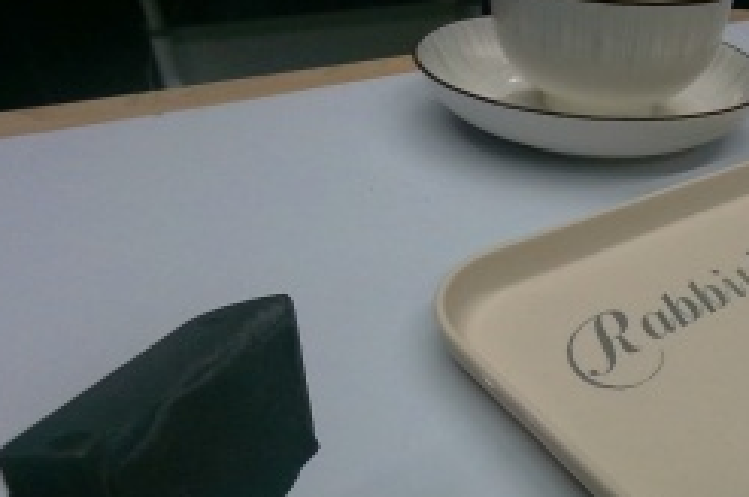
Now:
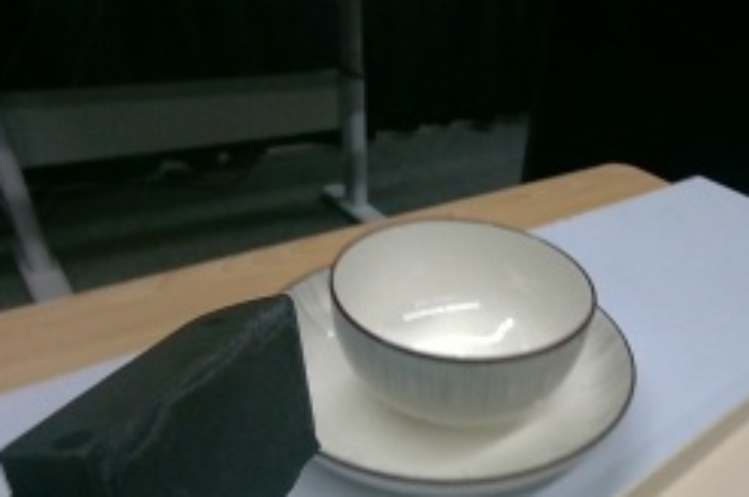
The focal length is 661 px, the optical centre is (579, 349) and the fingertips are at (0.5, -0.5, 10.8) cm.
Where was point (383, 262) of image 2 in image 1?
out of view
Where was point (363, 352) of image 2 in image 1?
[520, 15]
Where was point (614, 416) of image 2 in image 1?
[748, 97]
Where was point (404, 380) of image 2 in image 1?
[560, 31]
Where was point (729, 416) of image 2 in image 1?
out of view
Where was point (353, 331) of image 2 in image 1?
out of view
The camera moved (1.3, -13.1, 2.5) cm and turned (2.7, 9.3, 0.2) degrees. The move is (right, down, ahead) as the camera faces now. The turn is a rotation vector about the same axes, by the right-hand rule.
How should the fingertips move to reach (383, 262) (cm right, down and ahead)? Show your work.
Same point in image 1: out of view, so can't triangulate
Depth ≈ 31.2 cm
Right of the camera = (x - centre x) × depth / focal length = (383 - 579) × 31.2 / 661 = -9.3 cm
Down from the camera = (y - centre y) × depth / focal length = (262 - 349) × 31.2 / 661 = -4.1 cm
From the fingertips = (right, down, depth) - fingertips = (-9.3, -4.1, 31.2) - (0.5, -0.5, 10.8) = (-9.8, -3.6, 20.4) cm
Would the fingertips close on that exact spot? no
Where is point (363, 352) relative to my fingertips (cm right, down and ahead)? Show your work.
Same point in image 1: (520, 15)
Lens distortion: small
With the camera's turn undone = (520, 15) rotated by (-2.7, -9.3, -0.2) degrees = (411, 45)
Disparity in y = 45 - 352 = -307 px
Pixels from centre = 45 - 349 = -304 px
Depth = (focal length × move down - pixels from centre × move ahead) / disparity = (661 × (-13.1) - (-304) × 2.5) / (-307) = (-8659.1 - (-760)) / (-307) = -7899.1 / (-307) = 25.7 cm
Right of the camera = (x - centre x) × depth / focal length = (363 - 579) × 25.7 / 661 = -8.4 cm
Down from the camera = (y - centre y) × depth / focal length = (352 - 349) × 25.7 / 661 = 0.1 cm
From the fingertips = (right, down, depth) - fingertips = (-8.4, 0.1, 25.7) - (0.5, -0.5, 10.8) = (-8.9, 0.6, 14.9) cm
Would the fingertips close on that exact spot? no
